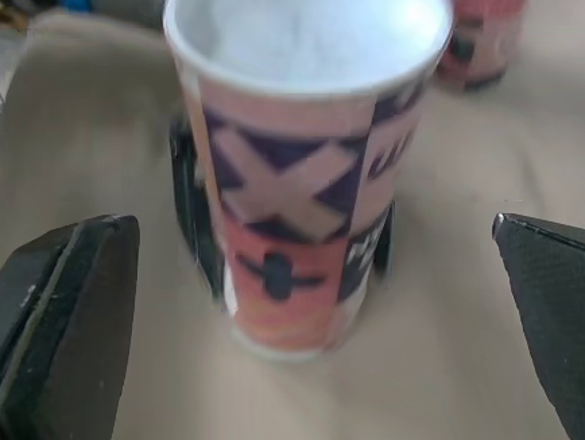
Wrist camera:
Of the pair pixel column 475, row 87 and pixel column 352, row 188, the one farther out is pixel column 475, row 87.
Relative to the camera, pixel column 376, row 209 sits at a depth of 0.15 meters.
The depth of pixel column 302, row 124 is 0.11 meters.
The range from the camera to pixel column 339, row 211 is 0.14 meters.
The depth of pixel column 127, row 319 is 0.09 meters.
